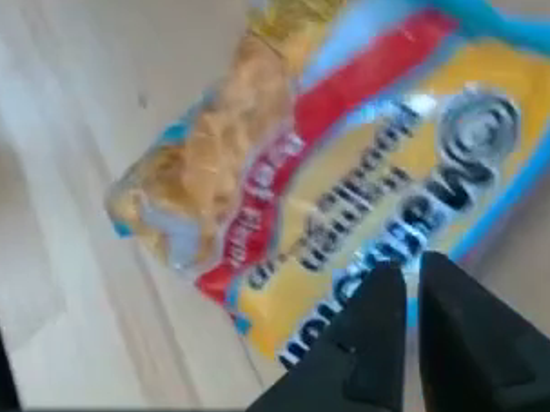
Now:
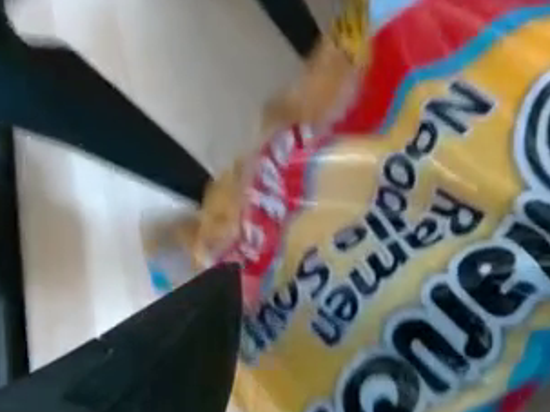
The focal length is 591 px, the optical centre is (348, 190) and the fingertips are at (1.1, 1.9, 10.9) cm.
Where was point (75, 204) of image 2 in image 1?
[6, 135]
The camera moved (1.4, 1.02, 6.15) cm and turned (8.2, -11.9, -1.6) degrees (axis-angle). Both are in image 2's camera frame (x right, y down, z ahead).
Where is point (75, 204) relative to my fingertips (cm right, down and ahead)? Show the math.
In image 1: (6, 135)
Lens distortion: small
Corrected for the turn = (6, 135) rotated by (-8.2, 11.9, 1.6) degrees = (156, 214)
Shift in x = 156 − 75 = 81 px
Pixels from centre = 156 − 348 = -192 px
Depth = (focal length × move right − pixels from centre × move ahead) ÷ shift = (591 × 1.4 − (-192) × 6.15) ÷ 81 = (827.4 − (-1180.8)) ÷ 81 = 2008.2 ÷ 81 = 24.8 cm
Right of the camera = (x − centre x) × depth ÷ focal length = (75 − 348) × 24.8 ÷ 591 = -11.5 cm
Down from the camera = (y − centre y) × depth ÷ focal length = (204 − 190) × 24.8 ÷ 591 = 0.6 cm
From the fingertips = (right, down, depth) − fingertips = (-11.5, 0.6, 24.8) − (1.1, 1.9, 10.9) = (-12.6, -1.3, 13.9) cm
Would the fingertips close on that exact spot? no
